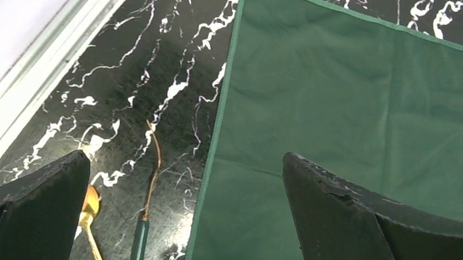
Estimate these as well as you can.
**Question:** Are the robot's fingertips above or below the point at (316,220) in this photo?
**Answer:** above

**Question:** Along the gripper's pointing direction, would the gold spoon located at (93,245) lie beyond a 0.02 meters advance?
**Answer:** yes

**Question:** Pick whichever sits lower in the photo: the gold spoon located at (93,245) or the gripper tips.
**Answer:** the gold spoon located at (93,245)

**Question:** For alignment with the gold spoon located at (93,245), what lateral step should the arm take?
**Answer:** left: 10 centimeters

